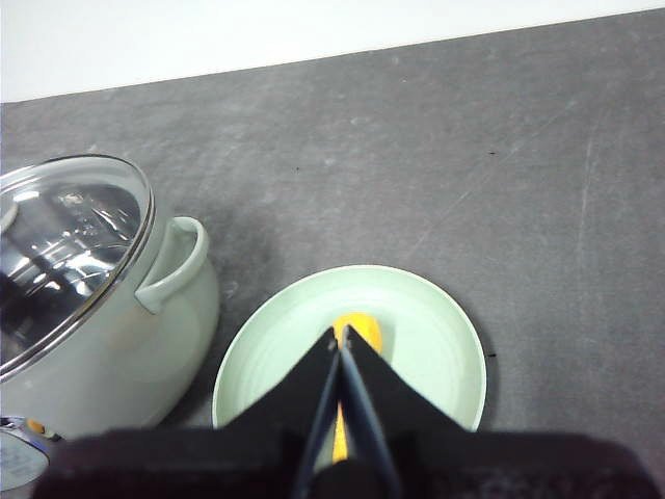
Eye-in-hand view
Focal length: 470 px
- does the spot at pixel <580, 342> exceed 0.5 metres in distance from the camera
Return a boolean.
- false
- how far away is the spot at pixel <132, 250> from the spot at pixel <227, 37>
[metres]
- 0.577 metres
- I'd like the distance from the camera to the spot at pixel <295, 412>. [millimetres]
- 84 millimetres
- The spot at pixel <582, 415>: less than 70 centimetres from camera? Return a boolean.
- true
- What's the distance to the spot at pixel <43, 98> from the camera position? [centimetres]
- 95.0 centimetres
